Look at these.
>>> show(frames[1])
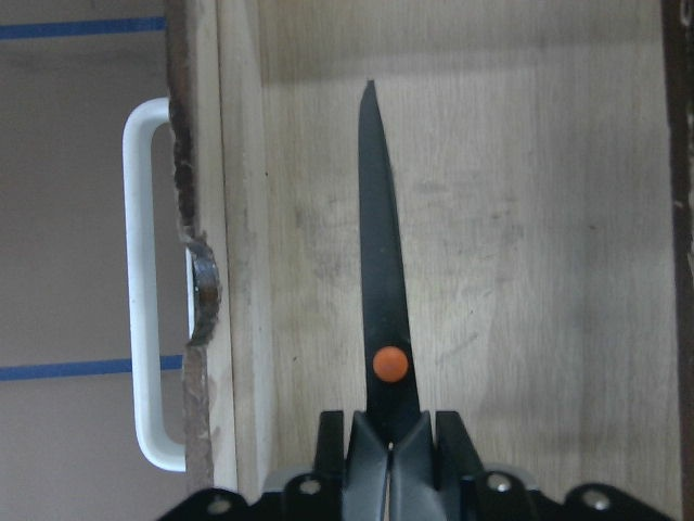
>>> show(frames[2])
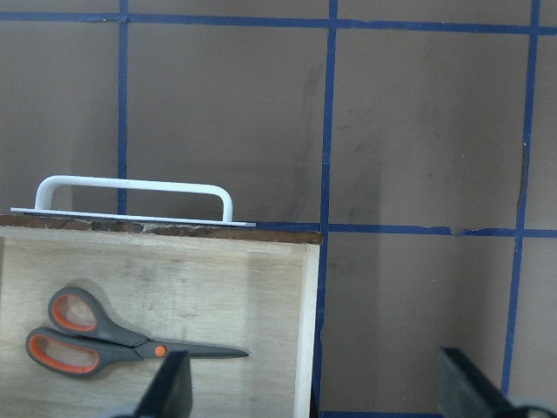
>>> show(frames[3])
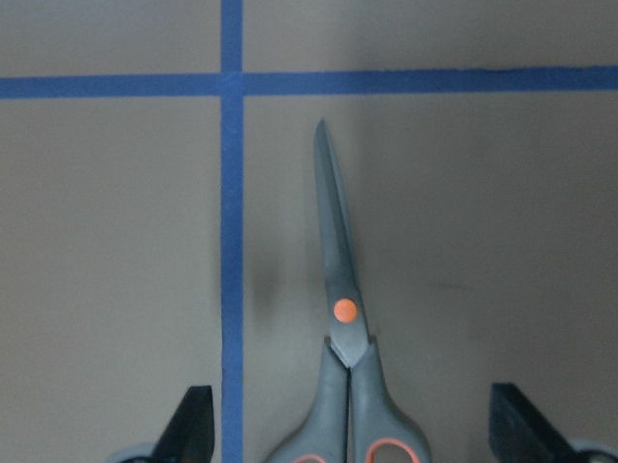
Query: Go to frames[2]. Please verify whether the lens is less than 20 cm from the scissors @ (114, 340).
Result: no
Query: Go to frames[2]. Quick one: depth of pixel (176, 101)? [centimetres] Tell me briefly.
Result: Looks like 47.6 cm.
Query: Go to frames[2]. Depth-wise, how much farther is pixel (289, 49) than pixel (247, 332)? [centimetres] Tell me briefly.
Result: It's 9.4 cm farther away.
